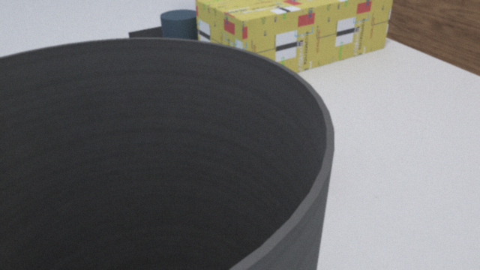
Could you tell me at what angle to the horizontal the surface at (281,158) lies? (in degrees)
~89 deg.
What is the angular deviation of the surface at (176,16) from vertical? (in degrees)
~89 deg.
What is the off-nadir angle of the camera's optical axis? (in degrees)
~58 deg.
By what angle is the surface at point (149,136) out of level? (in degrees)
~89 deg.
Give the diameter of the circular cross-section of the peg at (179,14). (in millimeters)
~46 mm.
